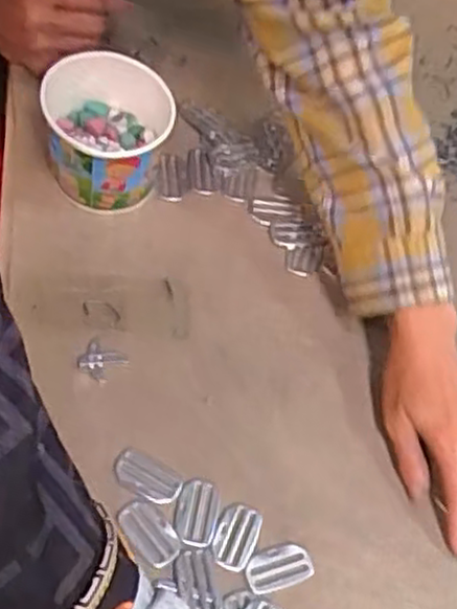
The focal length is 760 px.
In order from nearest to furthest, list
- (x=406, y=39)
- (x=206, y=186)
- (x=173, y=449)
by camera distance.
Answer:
(x=173, y=449) < (x=406, y=39) < (x=206, y=186)

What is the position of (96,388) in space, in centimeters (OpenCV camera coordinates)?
(-9.2, 6.0, 52.7)

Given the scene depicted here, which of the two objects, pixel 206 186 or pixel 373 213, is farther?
pixel 206 186

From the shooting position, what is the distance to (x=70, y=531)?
26.5cm

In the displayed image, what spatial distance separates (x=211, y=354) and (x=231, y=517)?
0.398ft

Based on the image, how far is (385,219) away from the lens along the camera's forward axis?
552 mm

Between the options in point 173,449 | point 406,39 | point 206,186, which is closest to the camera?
point 173,449

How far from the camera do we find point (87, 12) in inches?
24.57

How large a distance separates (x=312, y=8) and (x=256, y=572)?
38.1cm

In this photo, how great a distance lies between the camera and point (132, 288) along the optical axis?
0.577m

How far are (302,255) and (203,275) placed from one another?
8.8cm

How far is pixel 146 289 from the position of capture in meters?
0.577

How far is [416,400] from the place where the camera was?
535mm

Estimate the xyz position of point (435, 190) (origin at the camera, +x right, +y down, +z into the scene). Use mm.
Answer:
(145, -76, 555)

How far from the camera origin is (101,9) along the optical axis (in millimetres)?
626

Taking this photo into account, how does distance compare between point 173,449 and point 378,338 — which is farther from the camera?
point 378,338

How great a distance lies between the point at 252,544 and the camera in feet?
1.593

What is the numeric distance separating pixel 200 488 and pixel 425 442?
0.163m

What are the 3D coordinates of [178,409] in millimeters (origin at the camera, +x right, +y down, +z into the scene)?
(-35, 74, 526)

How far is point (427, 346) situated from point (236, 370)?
0.447ft

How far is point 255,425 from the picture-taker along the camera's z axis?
0.531m

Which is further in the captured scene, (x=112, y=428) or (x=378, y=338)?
(x=378, y=338)

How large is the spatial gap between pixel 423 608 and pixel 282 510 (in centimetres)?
11.5
